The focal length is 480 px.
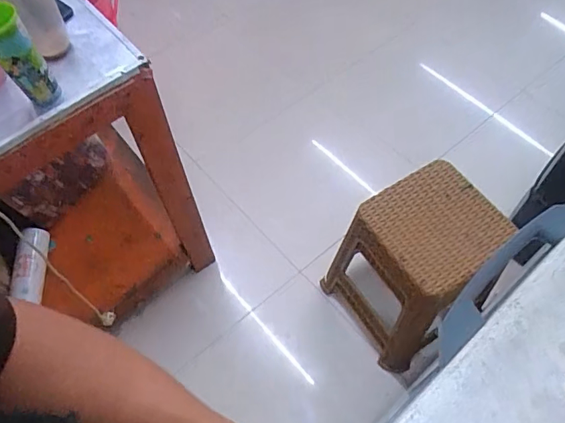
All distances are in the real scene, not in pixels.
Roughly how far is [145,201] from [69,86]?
0.71m

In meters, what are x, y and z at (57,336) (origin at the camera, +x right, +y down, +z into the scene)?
(-0.190, 0.106, 0.399)

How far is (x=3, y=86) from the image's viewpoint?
34.13 inches

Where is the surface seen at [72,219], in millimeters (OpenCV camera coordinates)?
(-716, 29, 1620)

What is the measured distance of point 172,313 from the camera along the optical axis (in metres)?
1.73

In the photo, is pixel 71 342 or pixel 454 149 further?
pixel 454 149

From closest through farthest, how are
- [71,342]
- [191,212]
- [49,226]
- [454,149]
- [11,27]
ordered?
[71,342], [11,27], [191,212], [49,226], [454,149]

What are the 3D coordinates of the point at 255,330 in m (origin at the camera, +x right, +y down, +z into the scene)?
(-0.099, 0.426, 1.689)

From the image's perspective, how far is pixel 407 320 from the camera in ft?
4.47

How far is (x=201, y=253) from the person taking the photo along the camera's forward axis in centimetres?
160.7

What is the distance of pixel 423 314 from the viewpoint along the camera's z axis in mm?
1325

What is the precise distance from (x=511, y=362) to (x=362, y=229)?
563 mm

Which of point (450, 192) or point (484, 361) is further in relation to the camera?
point (450, 192)

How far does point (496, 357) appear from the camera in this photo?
1.941 feet

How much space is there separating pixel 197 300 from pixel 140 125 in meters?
0.85

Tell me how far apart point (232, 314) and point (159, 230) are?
0.40 metres

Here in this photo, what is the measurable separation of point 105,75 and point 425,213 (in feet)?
2.41

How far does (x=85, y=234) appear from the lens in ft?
5.39

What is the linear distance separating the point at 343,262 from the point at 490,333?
2.473 feet

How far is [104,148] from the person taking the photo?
156.0 cm

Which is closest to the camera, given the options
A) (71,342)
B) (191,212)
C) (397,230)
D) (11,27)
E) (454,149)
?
(71,342)

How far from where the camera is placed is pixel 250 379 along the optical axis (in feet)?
5.54

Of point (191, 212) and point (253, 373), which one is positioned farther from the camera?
point (253, 373)
